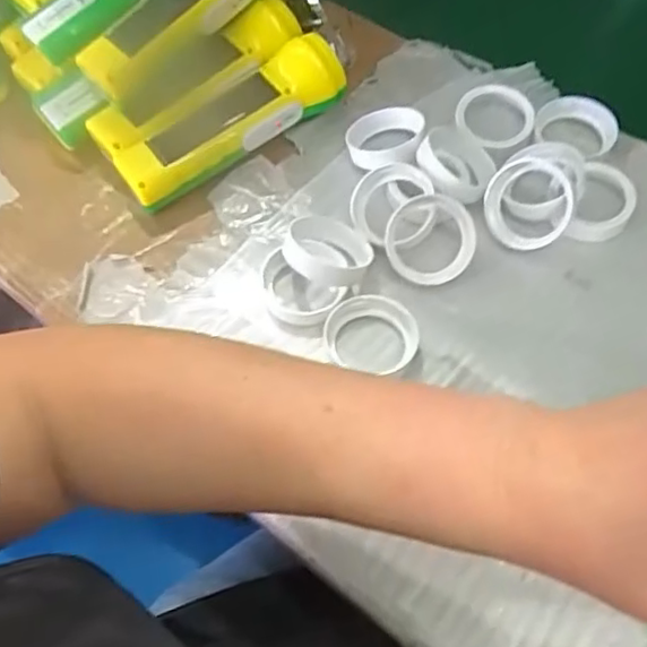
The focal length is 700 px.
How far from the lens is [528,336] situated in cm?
40.6

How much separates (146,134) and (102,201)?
5.8 centimetres

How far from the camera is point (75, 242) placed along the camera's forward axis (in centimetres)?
46.0

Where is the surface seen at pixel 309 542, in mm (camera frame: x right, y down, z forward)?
(-7, 113, 360)

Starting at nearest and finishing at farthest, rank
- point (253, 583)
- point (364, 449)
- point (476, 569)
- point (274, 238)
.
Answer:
point (364, 449) → point (476, 569) → point (274, 238) → point (253, 583)

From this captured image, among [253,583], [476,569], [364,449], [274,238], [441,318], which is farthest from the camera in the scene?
[253,583]

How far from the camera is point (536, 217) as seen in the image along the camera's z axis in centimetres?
43.0

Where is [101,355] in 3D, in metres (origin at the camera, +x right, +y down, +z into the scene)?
(-0.088, 0.013, 0.278)

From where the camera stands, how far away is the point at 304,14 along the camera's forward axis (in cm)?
54.7

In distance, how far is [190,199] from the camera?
1.544 feet

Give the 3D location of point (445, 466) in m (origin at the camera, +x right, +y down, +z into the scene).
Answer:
(0.040, 0.047, 0.231)

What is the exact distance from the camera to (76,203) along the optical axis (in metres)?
0.476

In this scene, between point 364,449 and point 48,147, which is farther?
point 48,147

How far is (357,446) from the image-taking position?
240mm

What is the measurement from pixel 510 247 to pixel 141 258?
232 millimetres

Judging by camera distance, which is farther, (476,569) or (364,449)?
(476,569)

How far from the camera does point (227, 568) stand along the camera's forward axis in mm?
529

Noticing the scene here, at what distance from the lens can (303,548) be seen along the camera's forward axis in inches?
14.22

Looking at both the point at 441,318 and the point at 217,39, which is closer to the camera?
the point at 441,318

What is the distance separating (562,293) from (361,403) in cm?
22.0

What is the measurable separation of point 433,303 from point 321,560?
160 mm

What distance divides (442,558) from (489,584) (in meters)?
0.025

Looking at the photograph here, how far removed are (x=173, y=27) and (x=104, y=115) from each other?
0.250 feet
